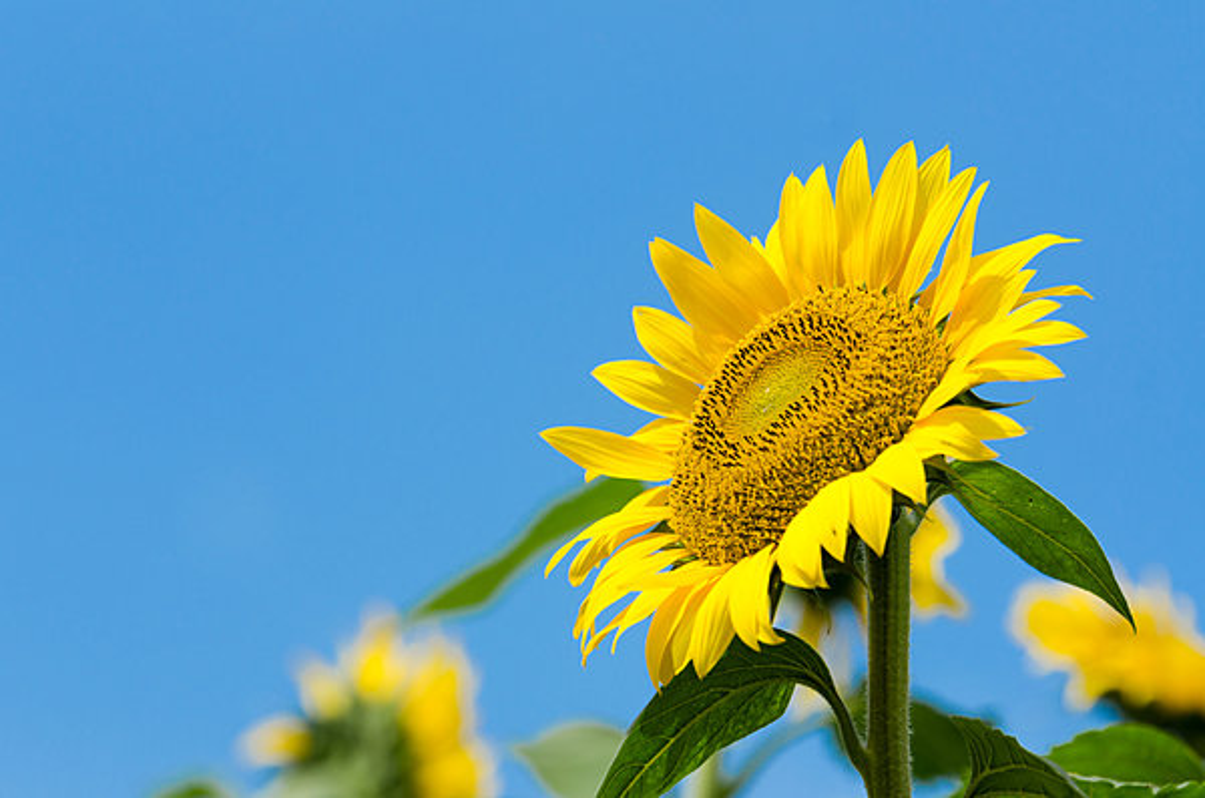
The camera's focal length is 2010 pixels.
- Let me know the length of the sunflower center disc seen at (x=798, y=415).
A) 19.9 centimetres B) 5.1 centimetres C) 10.1 centimetres
- C
- Report the longest visible dimension of the sunflower seen at (x=800, y=399).
A) 19.0 centimetres B) 13.5 centimetres C) 9.5 centimetres D) 6.7 centimetres
- A
- Please report the distance between the lens and the sunflower seen at (x=800, y=399).
A) 6.0 centimetres B) 28.7 centimetres C) 62.7 centimetres D) 13.1 centimetres
- C
